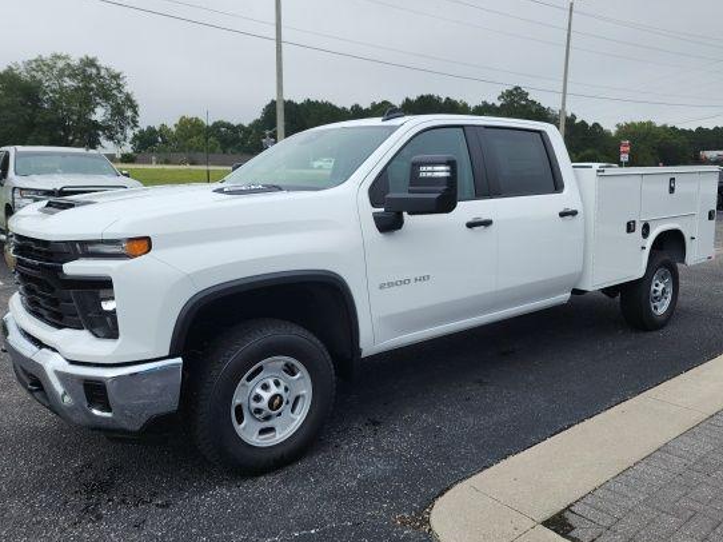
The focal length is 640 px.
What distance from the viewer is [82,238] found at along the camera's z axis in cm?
292

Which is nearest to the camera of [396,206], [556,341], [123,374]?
[123,374]

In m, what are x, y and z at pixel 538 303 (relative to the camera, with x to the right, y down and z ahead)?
(1.36, 0.25, 4.90)

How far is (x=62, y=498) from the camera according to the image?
3.25 meters

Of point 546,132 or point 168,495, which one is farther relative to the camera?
point 546,132

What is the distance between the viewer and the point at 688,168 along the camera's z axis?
5.95 metres

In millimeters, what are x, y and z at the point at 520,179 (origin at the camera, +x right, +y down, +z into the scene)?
(1182, -678, 4690)

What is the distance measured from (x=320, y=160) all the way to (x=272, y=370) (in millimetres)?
1454

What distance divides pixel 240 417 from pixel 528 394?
2.14 meters

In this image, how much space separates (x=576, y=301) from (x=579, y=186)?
2700 mm

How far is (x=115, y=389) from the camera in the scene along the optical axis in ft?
9.47

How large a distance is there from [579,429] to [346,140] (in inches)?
92.1

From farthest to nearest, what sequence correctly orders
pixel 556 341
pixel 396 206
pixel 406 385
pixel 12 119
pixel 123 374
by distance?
pixel 12 119
pixel 556 341
pixel 406 385
pixel 396 206
pixel 123 374

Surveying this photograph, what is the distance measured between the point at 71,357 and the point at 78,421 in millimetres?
306

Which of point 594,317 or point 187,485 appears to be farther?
point 594,317

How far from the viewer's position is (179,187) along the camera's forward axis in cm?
412

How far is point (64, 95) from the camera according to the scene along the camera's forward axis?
77.9 meters

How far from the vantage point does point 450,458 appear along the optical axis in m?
3.57

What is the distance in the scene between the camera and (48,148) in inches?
434

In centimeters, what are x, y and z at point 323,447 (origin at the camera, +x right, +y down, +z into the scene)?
(-22, 102, 374)

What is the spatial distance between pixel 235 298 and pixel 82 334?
2.43ft

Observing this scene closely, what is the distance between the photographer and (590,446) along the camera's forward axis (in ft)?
11.8

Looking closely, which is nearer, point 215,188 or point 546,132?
point 215,188
